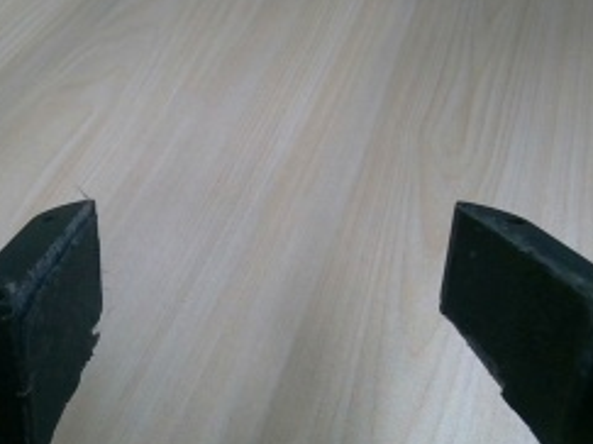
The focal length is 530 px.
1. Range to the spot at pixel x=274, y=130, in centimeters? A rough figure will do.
24 cm.
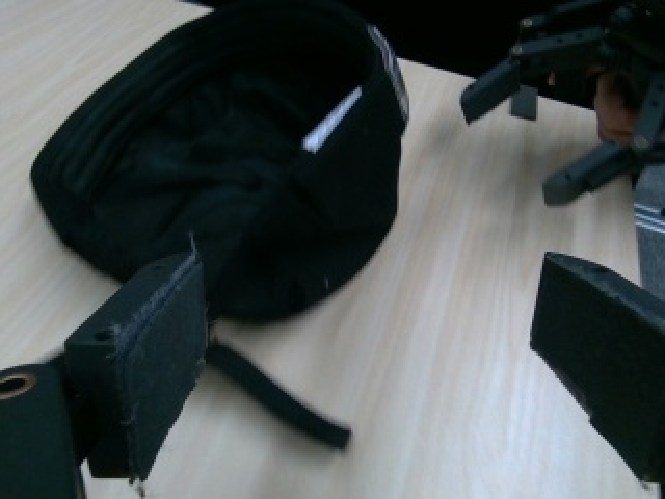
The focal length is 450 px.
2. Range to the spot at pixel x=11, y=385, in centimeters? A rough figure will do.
6 cm.
